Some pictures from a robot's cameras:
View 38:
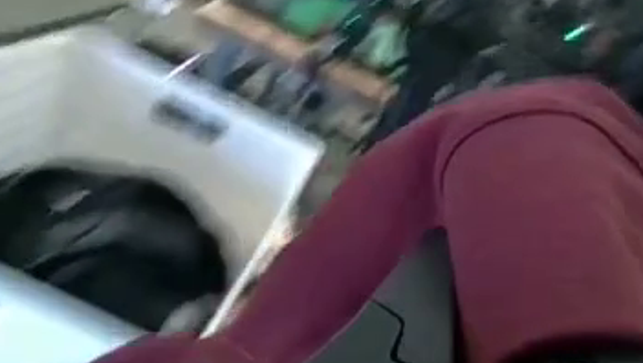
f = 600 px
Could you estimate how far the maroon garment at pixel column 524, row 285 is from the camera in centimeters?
Around 8cm.

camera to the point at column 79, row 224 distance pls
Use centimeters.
Roughly 50cm from the viewpoint.

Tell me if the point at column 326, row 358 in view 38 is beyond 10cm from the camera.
No.

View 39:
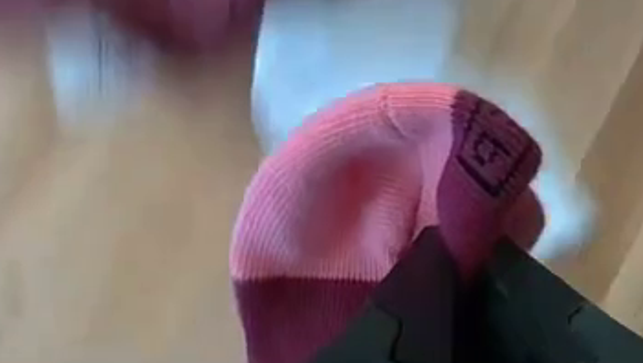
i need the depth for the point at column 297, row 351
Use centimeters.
11cm from the camera.

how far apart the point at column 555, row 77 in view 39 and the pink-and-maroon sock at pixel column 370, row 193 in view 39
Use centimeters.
They're about 22cm apart.

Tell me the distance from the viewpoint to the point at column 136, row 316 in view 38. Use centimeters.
Roughly 48cm from the viewpoint.

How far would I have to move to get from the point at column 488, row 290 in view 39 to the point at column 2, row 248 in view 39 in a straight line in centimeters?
Estimated: 27cm.

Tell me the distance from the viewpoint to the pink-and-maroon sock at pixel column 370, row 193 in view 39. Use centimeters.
Looks like 11cm.

